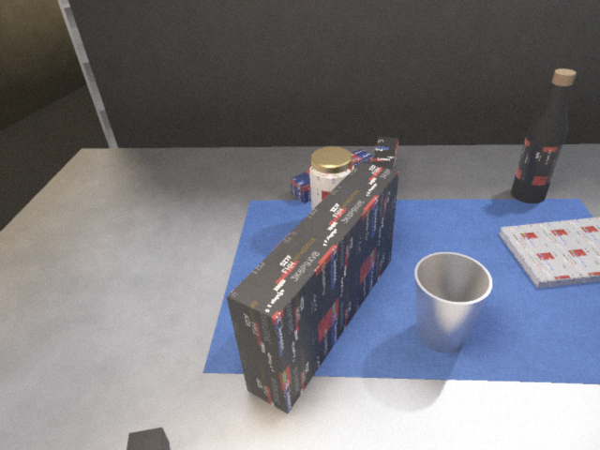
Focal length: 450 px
Let me check the distance from the spot at pixel (450, 245) to the box at (313, 285).
Answer: ~0.357 meters
Let me check the distance from the bottle at (544, 142) to the cup at (452, 285).
Answer: ~0.339 meters
Let me check the distance from the spot at pixel (392, 294) to the spot at pixel (246, 374).
Answer: ~0.253 meters
Let me check the distance from the spot at pixel (143, 370) to the spot at pixel (96, 243).
Answer: ~0.313 meters
